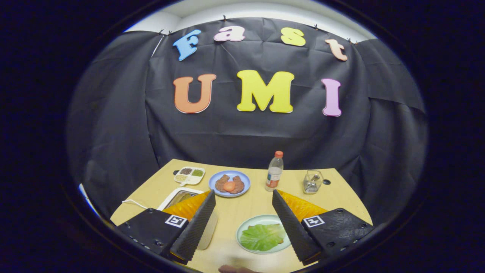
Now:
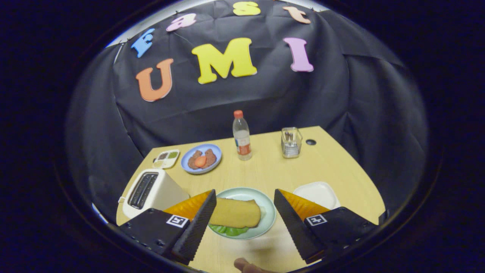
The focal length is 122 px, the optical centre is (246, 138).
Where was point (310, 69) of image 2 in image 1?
[338, 114]
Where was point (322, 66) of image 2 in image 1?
[348, 110]
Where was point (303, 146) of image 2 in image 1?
[319, 184]
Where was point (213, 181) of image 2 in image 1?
[240, 206]
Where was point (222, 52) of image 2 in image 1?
[266, 83]
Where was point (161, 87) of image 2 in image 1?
[198, 102]
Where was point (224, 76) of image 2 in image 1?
[262, 108]
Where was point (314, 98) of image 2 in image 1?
[335, 141]
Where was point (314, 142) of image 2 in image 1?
[329, 182]
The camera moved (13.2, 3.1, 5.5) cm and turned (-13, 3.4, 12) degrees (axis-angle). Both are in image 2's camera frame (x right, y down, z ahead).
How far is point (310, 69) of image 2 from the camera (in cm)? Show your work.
Match in image 1: (338, 114)
Lens distortion: too large to triangulate
Depth ≈ 57.7 cm
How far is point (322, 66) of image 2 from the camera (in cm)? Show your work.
Match in image 1: (348, 110)
Lens distortion: too large to triangulate
Depth ≈ 55.2 cm
